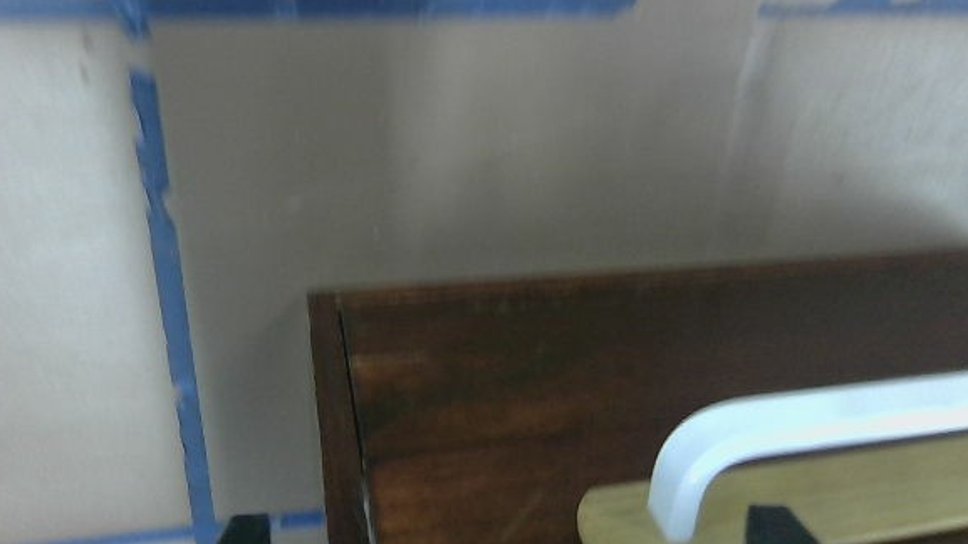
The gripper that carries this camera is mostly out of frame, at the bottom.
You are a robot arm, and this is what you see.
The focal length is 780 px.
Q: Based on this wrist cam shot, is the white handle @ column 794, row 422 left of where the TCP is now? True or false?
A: False.
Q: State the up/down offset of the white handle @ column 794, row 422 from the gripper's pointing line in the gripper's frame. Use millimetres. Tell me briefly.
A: About 5 millimetres up.
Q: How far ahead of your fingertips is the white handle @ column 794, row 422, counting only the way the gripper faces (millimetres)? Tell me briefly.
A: Looks like 56 millimetres.
